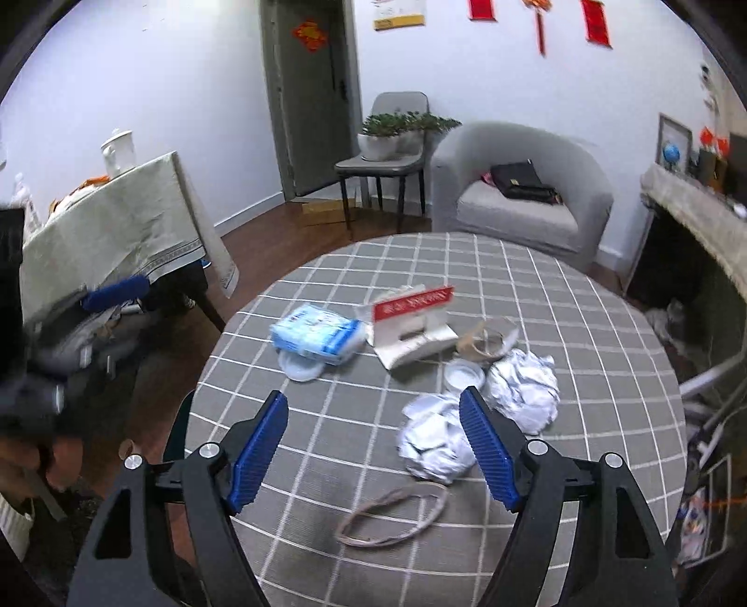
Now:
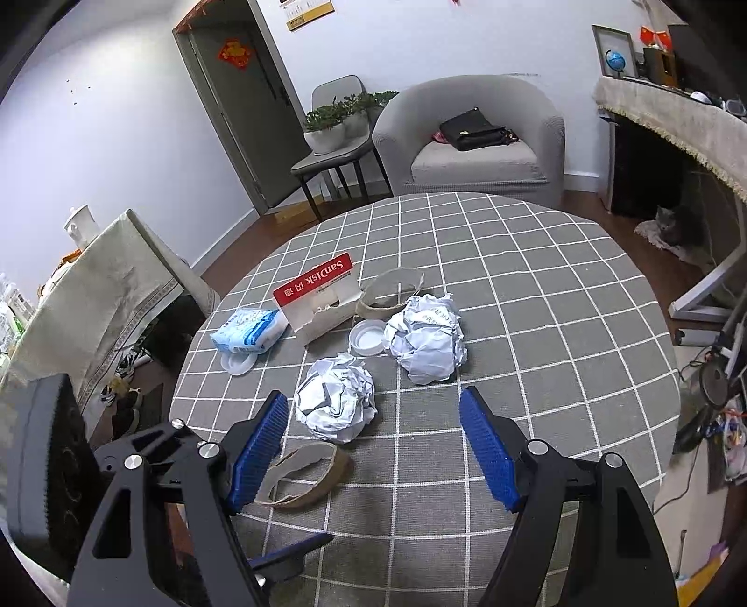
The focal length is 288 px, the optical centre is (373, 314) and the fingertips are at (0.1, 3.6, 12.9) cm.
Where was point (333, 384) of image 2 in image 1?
[457, 426]
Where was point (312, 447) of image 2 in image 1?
[419, 486]
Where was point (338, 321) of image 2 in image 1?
[429, 353]
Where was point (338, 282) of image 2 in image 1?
[432, 311]
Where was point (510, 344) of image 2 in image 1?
[580, 411]
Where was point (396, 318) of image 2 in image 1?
[505, 369]
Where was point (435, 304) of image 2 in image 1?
[539, 364]
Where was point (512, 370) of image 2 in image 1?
[581, 433]
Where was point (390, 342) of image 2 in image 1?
[500, 391]
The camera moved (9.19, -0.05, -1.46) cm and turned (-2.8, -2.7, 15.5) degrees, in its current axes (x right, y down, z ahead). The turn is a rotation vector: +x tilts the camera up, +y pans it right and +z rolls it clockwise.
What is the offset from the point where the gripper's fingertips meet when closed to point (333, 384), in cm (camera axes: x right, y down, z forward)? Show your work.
In image 1: (457, 426)
Lens distortion: small
Corrected for the turn = (457, 426) rotated by (2.8, 2.7, -15.5) degrees = (496, 384)
Disparity in x = 496 - 333 = 163 px
Pixels from centre = 496 - 373 = 123 px
Depth = (focal length × move right - pixels from centre × move ahead) / disparity = (288 × 9.19 - 123 × (-1.46)) / 163 = (2646.72 - (-179.58)) / 163 = 2826.3 / 163 = 17.3 cm
Right of the camera ≈ -2.5 cm
Down from the camera ≈ 4.4 cm
From the fingertips = (right, down, depth) - fingertips = (-2.5, 4.4, 17.3) - (0.1, 3.6, 12.9) = (-2.6, 0.8, 4.4) cm
Would closing now pinch that exact spot? no
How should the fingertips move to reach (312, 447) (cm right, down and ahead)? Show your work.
In image 1: (419, 486)
Lens distortion: too large to triangulate
Depth ≈ 15.9 cm
Right of the camera ≈ -3.7 cm
Down from the camera ≈ 8.1 cm
From the fingertips = (right, down, depth) - fingertips = (-3.7, 8.1, 15.9) - (0.1, 3.6, 12.9) = (-3.8, 4.5, 3.0) cm
Would closing now pinch that exact spot? no
